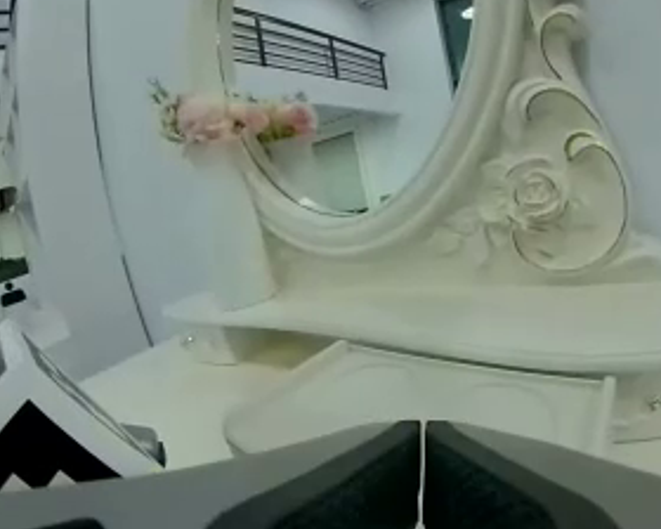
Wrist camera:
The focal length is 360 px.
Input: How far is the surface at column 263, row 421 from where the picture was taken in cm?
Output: 26.1 centimetres
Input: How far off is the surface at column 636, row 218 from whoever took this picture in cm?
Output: 25.4 centimetres
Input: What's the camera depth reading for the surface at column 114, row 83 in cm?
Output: 100.1 centimetres
